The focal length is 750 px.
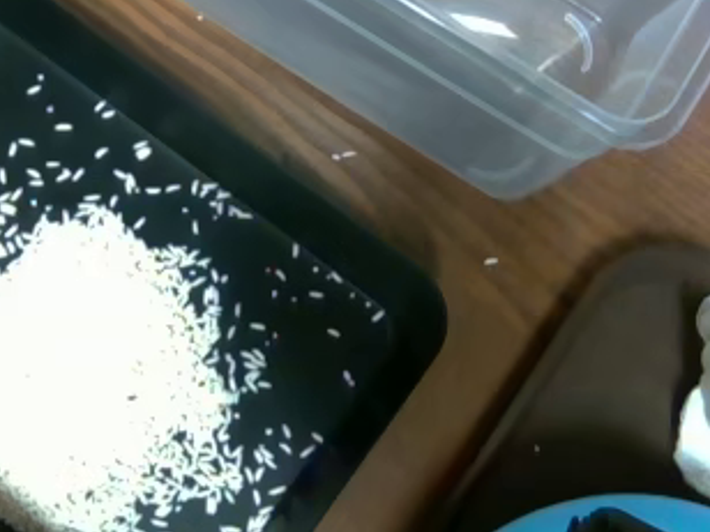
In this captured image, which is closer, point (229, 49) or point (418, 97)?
point (418, 97)

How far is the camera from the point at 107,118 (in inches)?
12.84

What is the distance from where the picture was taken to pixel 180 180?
1.075 feet

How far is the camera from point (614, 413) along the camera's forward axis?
1.140 ft

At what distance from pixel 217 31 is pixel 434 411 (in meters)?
0.20

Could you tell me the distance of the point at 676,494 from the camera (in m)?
0.34

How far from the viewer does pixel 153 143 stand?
0.33m

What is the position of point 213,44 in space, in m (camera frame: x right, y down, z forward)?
(-0.067, -0.105, 0.351)

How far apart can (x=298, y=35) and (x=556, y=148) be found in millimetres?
116

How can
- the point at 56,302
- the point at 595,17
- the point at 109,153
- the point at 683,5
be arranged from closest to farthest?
the point at 56,302 → the point at 109,153 → the point at 683,5 → the point at 595,17

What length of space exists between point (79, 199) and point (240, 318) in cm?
8.9

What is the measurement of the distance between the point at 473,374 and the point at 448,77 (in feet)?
0.42

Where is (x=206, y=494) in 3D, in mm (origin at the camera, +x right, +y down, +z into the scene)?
(-61, 94, 299)

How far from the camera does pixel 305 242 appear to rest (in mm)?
331

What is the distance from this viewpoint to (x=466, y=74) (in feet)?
0.95

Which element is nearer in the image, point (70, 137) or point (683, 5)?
point (70, 137)

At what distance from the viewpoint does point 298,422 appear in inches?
12.41

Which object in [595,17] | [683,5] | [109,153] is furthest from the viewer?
[595,17]

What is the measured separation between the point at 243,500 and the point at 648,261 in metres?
0.21

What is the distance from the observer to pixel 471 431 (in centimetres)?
33.3

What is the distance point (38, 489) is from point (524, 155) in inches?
9.38

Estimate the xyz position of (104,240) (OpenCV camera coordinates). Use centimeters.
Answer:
(-10.9, -1.1, 31.3)
